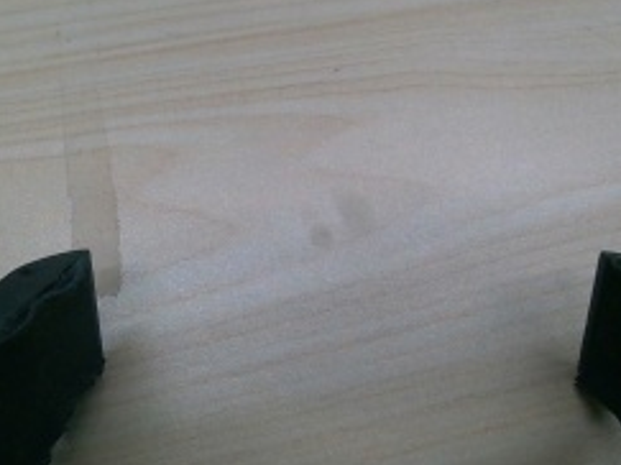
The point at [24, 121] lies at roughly 12.4 cm from the camera.
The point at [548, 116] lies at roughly 12.8 cm from the camera.
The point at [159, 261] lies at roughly 10.7 cm from the camera.
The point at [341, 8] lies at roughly 14.4 cm from the camera.
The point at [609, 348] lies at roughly 8.1 cm from the camera.
